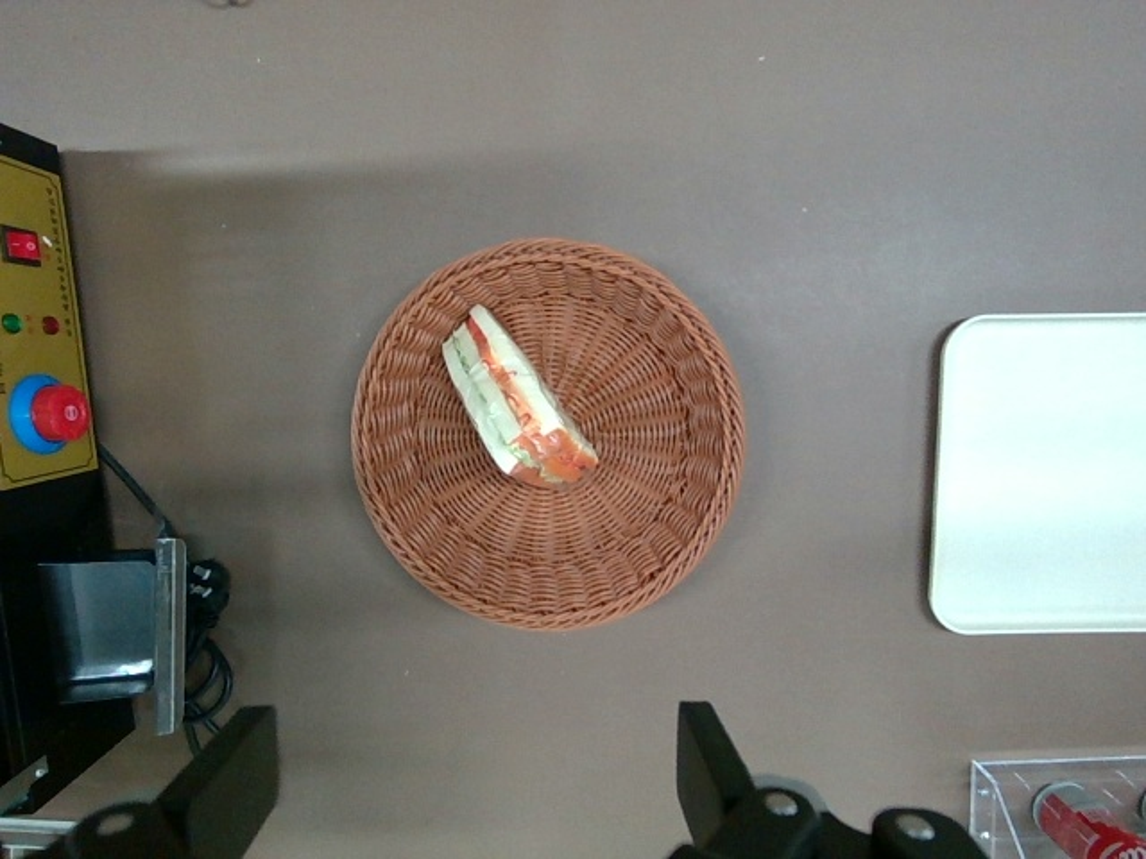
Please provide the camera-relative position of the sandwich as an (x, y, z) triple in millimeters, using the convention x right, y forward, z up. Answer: (-31, 453, -1)
